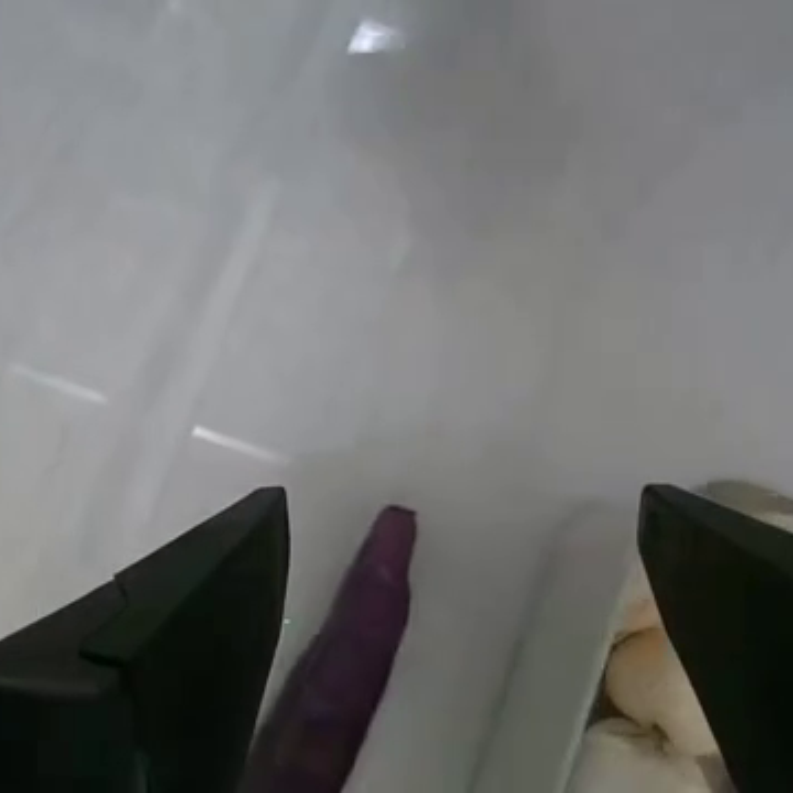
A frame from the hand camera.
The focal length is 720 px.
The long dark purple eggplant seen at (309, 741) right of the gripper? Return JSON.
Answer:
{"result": false}
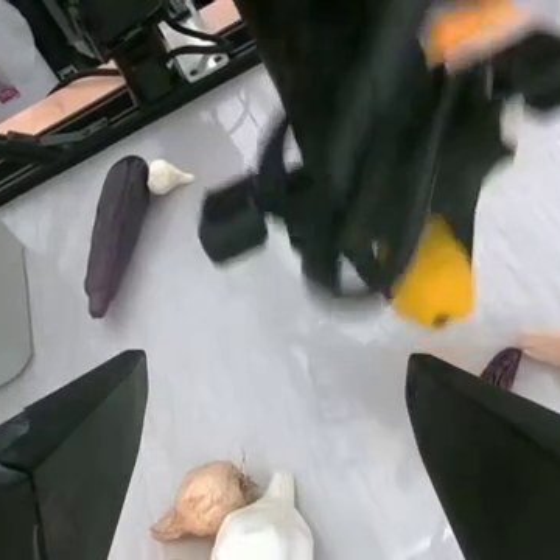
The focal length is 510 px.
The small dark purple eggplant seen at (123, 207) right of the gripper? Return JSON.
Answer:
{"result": false}
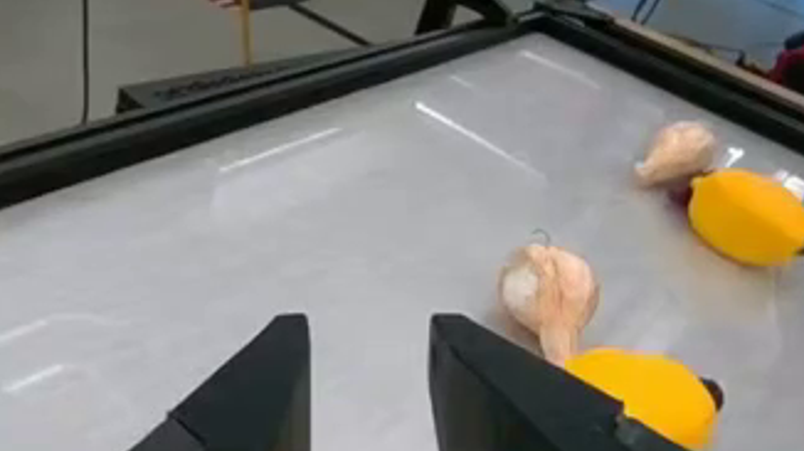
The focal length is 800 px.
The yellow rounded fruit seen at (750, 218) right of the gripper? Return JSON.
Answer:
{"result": true}
